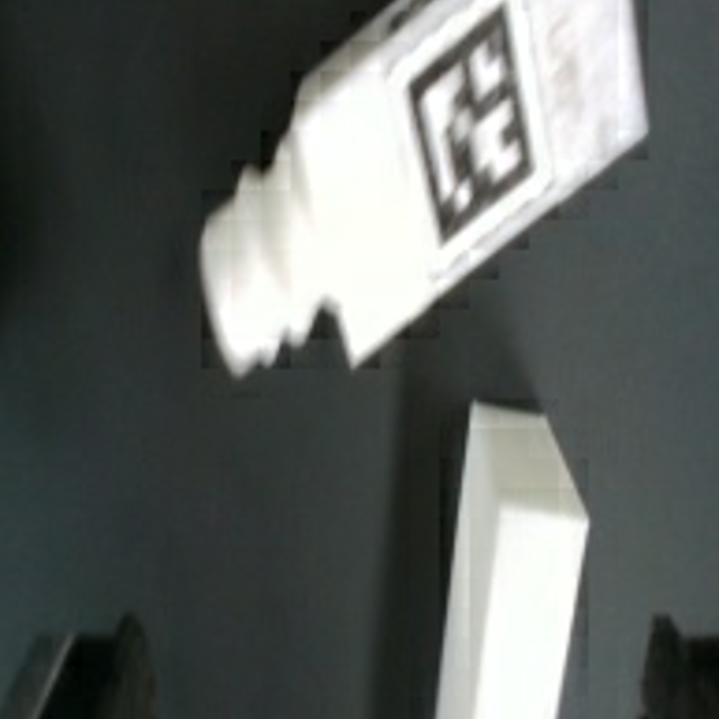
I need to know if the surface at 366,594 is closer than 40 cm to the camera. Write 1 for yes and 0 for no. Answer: 1
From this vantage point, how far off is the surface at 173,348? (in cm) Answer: Maybe 15.2 cm.
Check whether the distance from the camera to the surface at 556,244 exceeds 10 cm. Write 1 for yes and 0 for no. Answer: 1
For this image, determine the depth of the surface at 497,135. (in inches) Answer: Estimated at 4.5 in.
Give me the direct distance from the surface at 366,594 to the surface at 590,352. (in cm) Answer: 7.2 cm or so.
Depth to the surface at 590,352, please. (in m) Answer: Roughly 0.157 m.
